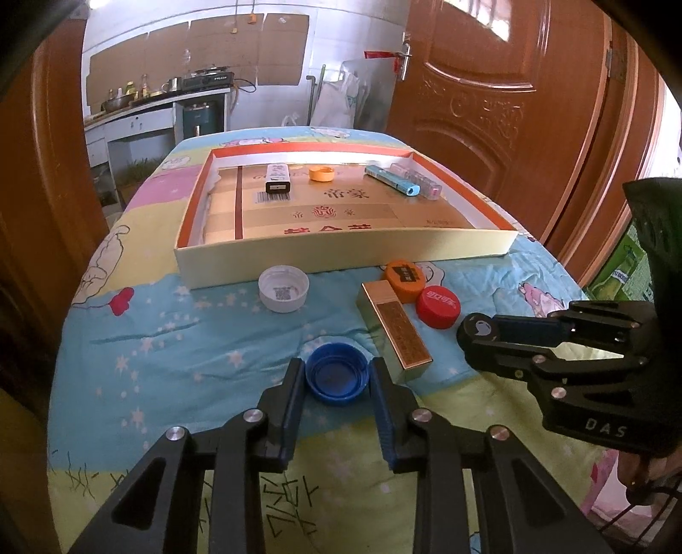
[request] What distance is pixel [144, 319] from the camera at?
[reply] 0.129 meters
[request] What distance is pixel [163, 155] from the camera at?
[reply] 1.349 meters
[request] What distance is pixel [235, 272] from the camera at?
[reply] 0.155 meters
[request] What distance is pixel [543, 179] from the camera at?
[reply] 0.437 meters
